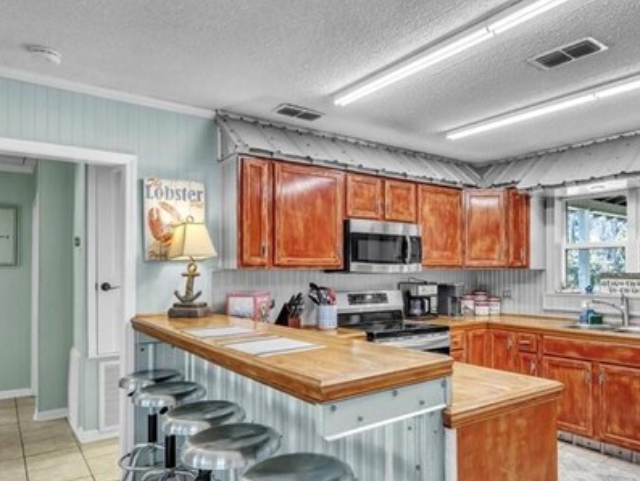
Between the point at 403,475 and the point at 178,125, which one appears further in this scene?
the point at 178,125

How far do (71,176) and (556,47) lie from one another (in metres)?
4.45

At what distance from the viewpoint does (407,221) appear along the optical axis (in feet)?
15.5

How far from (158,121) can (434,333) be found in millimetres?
2744

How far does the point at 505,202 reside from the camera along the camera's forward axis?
514 centimetres

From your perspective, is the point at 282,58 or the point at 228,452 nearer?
the point at 228,452

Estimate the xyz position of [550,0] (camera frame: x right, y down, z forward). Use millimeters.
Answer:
(979, -1012, 2101)

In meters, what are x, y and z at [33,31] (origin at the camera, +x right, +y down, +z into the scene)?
(-1.42, -1.04, 2.79)

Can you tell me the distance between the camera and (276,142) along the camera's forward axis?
13.2 ft

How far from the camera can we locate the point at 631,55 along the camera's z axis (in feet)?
8.72

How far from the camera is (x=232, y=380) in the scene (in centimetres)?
296

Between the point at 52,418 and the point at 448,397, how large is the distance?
472cm

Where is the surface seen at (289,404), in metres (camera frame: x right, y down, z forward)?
(-0.14, 0.79, 2.44)

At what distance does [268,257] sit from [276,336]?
4.90 feet

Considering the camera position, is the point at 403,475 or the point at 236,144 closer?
the point at 403,475

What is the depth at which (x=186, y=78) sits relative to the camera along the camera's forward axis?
11.0 ft

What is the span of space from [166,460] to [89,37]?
228cm

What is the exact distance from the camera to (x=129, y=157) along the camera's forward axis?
12.1ft

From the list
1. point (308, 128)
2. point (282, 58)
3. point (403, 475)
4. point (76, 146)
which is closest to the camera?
point (403, 475)

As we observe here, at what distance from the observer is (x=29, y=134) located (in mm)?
3374

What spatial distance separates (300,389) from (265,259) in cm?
246

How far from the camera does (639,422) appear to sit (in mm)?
3444

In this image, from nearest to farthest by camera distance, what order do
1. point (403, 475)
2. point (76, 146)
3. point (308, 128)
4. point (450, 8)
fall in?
1. point (403, 475)
2. point (450, 8)
3. point (76, 146)
4. point (308, 128)
